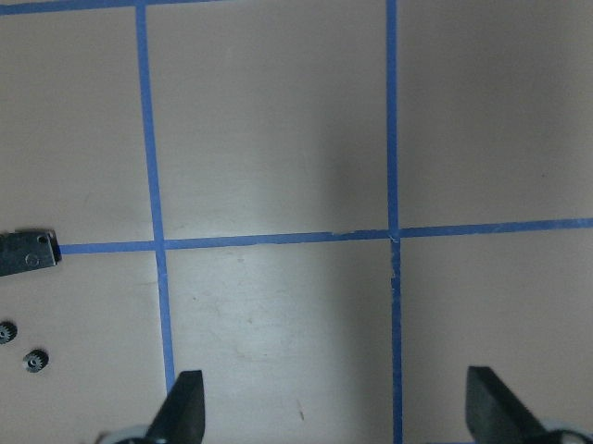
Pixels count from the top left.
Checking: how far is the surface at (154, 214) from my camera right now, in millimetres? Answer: Estimated at 437 millimetres.
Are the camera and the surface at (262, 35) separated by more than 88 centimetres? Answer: no
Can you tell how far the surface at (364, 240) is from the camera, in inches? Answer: About 17.3 inches.
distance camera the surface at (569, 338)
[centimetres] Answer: Roughly 45.0 centimetres.
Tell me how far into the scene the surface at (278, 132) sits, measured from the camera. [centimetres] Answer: Approximately 42.5 centimetres.
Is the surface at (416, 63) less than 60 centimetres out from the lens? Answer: yes
